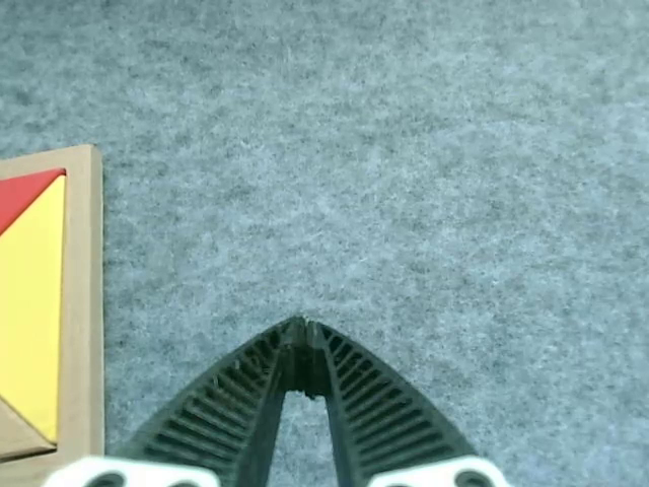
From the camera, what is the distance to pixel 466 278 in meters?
0.159

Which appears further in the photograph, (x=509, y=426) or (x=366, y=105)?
(x=366, y=105)

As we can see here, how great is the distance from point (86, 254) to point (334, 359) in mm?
105

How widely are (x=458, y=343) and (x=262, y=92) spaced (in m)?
0.127

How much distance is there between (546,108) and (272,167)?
111 mm

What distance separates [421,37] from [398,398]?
6.41 inches

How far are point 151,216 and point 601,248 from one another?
16.4 cm

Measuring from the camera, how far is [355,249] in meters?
0.164

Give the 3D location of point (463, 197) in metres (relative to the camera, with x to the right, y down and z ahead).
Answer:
(0.047, -0.017, 0.170)

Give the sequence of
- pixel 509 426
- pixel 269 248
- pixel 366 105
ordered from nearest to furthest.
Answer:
pixel 509 426
pixel 269 248
pixel 366 105

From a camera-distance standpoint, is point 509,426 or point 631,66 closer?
point 509,426

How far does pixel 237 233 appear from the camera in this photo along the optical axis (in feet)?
0.554

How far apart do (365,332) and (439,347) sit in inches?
0.98

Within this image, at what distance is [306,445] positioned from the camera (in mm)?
142

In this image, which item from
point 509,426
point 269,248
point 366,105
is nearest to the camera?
point 509,426

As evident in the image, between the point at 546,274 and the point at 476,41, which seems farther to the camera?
the point at 476,41

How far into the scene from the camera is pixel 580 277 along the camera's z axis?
157mm

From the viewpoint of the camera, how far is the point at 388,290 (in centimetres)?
15.8

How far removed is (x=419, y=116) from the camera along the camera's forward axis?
0.604ft

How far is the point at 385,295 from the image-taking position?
0.517ft

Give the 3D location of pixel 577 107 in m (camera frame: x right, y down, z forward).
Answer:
(0.095, -0.054, 0.182)

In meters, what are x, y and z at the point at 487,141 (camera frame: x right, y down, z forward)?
(0.059, -0.040, 0.178)

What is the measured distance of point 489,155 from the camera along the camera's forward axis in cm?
17.6
